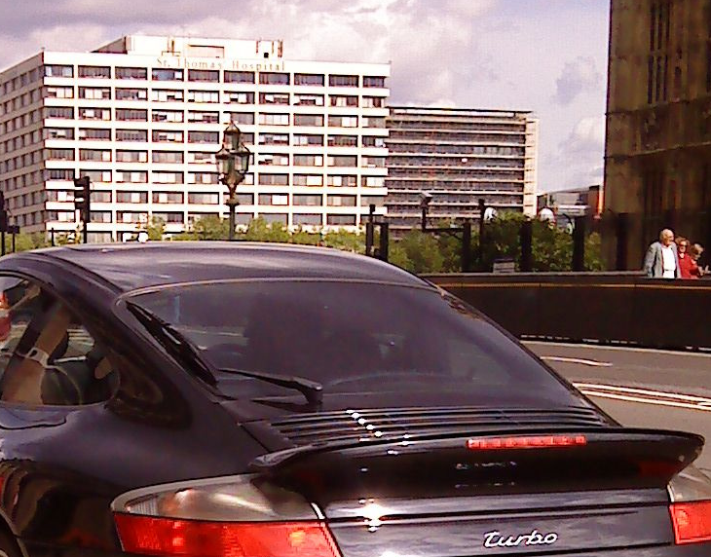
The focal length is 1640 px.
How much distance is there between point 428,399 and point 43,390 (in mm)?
1116

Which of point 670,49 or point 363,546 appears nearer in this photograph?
point 363,546

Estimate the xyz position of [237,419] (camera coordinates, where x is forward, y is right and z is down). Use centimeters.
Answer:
(402, -29, 35)

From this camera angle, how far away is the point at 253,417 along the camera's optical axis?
4.04 metres

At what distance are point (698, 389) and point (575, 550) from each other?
47.4 ft

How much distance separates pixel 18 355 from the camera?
4.87m

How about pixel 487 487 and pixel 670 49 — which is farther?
pixel 670 49

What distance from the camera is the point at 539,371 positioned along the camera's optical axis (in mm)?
4822

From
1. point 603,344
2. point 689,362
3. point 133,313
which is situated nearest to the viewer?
point 133,313

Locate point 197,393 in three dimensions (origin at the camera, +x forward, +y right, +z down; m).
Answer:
(4.15, -0.40, 0.29)

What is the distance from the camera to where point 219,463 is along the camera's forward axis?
12.7 ft

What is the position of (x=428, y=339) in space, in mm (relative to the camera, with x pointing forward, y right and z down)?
(4824, 211, 179)

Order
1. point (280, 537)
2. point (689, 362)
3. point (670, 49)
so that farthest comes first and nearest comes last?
point (670, 49) > point (689, 362) > point (280, 537)

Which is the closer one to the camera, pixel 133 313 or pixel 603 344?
pixel 133 313

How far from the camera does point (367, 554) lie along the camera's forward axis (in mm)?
3727

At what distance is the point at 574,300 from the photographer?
3136 cm

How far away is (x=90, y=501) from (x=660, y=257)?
26.7 metres

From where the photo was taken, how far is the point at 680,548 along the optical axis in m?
4.09

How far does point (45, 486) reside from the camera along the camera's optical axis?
13.6 feet

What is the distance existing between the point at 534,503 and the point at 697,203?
67.1 meters

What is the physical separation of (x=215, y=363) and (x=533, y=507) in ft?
3.10

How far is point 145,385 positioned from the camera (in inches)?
167

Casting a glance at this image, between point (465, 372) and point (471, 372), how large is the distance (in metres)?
0.02
